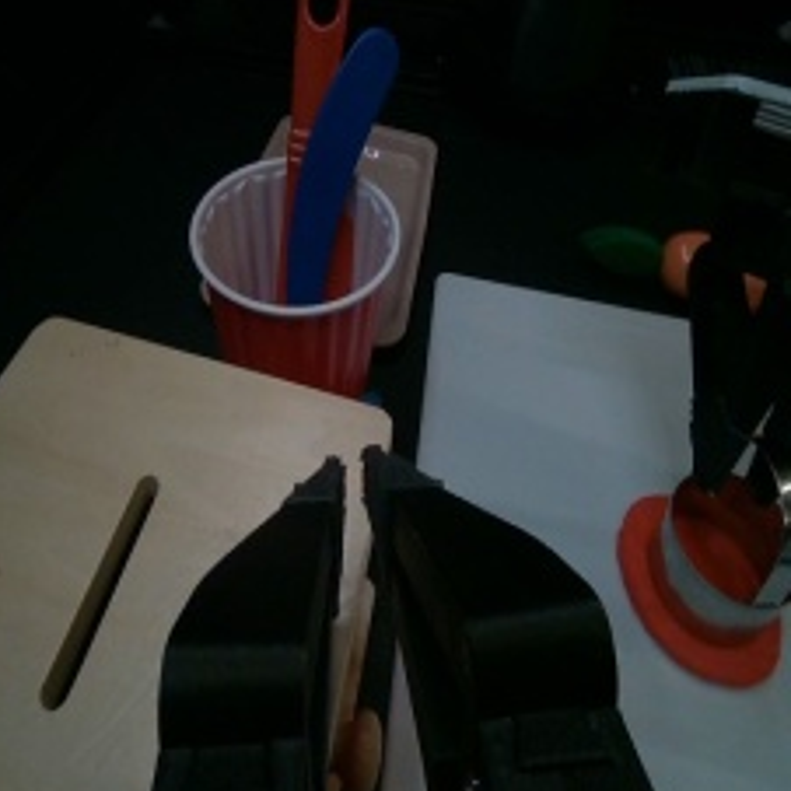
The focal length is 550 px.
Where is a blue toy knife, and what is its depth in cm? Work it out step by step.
Pixel: (351, 148)
Endpoints: (307, 155), (353, 171)
Apparent span = sqrt((353 - 307)**2 + (171 - 155)**2) = 49 px
True span ~ 2.4 cm
Depth = focal length * true span / apparent span = 550 * 2.4 / 49 = 26.9 cm
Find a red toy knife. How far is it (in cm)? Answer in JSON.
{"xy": [316, 43], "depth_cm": 25.9}
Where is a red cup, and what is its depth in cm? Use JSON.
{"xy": [302, 348], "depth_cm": 23.3}
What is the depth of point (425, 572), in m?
0.090
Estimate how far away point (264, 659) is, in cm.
7.1
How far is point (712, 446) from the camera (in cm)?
23.6
